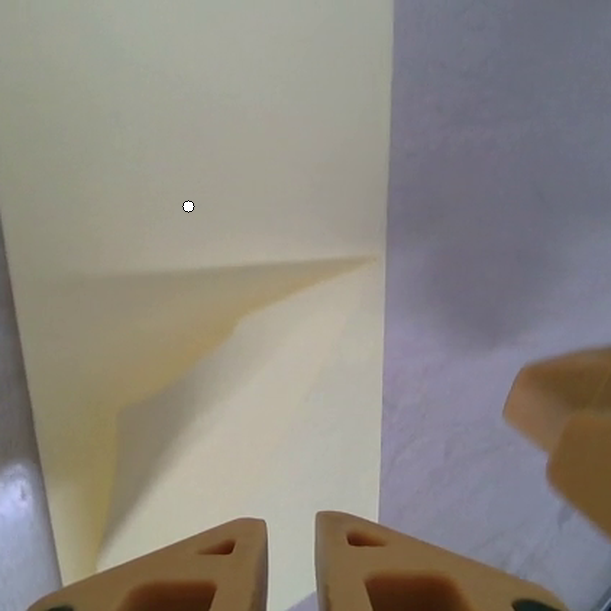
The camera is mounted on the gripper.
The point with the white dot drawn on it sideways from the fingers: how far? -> Left: 20 mm.
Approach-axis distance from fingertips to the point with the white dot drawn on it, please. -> 45 mm.
